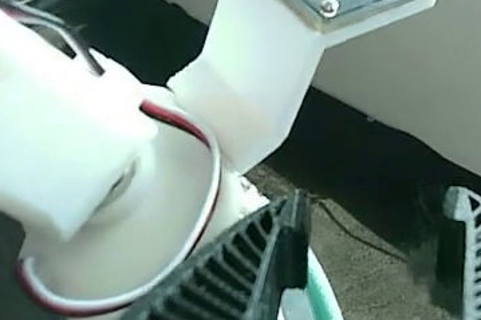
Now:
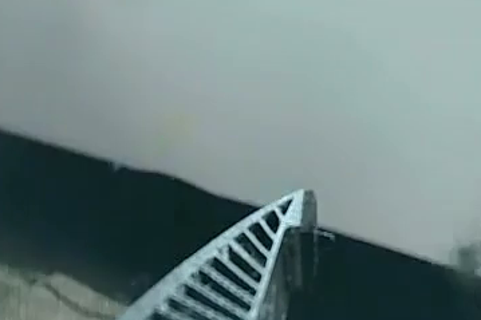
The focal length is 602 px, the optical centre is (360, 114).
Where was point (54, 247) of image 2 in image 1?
[326, 176]
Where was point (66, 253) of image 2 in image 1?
[335, 184]
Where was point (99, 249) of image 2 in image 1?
[360, 186]
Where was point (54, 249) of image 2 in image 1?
[326, 178]
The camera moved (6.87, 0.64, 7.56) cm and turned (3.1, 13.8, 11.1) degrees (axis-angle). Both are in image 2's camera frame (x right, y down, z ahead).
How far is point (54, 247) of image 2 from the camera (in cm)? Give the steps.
In image 1: (326, 176)
Lens distortion: small
With the camera's turn undone = (326, 176) rotated by (-3.1, -13.8, -11.1) degrees = (192, 233)
Shift in x = 192 - 54 = 138 px
Pixels from centre = 192 - 360 = -168 px
Depth = (focal length * move right - pixels from centre * move ahead) / shift = (602 * 6.87 - (-168) * 7.56) / 138 = (4135.74 - (-1270.08)) / 138 = 5405.82 / 138 = 39.2 cm
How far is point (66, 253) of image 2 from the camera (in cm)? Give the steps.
In image 1: (335, 184)
Lens distortion: small
With the camera's turn undone = (335, 184) rotated by (-3.1, -13.8, -11.1) degrees = (204, 239)
Shift in x = 204 - 66 = 138 px
Pixels from centre = 204 - 360 = -156 px
Depth = (focal length * move right - pixels from centre * move ahead) / shift = (602 * 6.87 - (-156) * 7.56) / 138 = (4135.74 - (-1179.36)) / 138 = 5315.1 / 138 = 38.5 cm
